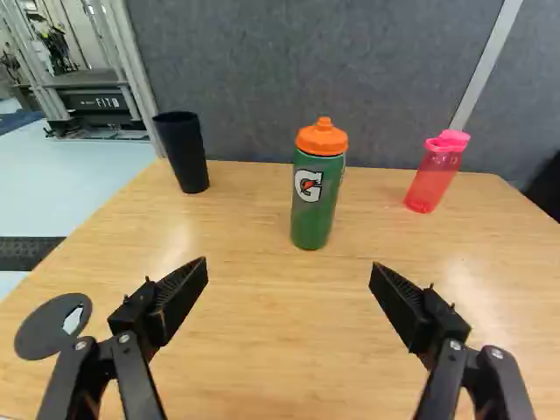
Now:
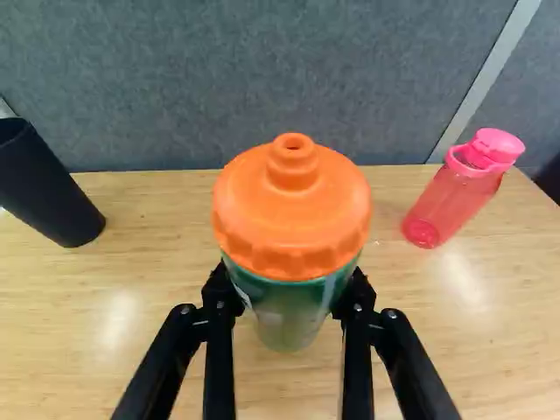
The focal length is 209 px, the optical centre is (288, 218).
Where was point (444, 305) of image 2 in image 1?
[430, 240]
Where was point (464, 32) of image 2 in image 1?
[444, 81]
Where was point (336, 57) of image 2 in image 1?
[361, 94]
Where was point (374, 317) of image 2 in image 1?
on the gripper
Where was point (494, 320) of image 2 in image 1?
[466, 250]
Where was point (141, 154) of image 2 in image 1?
[226, 150]
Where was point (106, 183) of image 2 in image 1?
hidden
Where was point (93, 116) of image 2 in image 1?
[206, 123]
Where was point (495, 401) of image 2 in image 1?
[463, 285]
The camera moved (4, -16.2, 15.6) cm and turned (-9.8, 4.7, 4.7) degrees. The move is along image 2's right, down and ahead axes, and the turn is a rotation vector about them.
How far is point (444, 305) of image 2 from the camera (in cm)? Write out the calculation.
Match in image 1: (430, 240)
Lens distortion: small
With the camera's turn undone = (430, 240) rotated by (9.8, -4.7, -4.7) degrees = (406, 194)
Disparity in y = 194 − 305 = -111 px
Pixels from centre = 194 − 218 = -24 px
Depth = (focal length × move down − pixels from centre × move ahead) / disparity = (209 × (-16.2) − (-24) × 15.6) / (-111) = (-3385.8 − (-374.4)) / (-111) = -3011.4 / (-111) = 27.1 cm
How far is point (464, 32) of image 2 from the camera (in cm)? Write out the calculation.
Match in image 1: (444, 81)
Lens distortion: too large to triangulate
Depth ≈ 30.7 cm
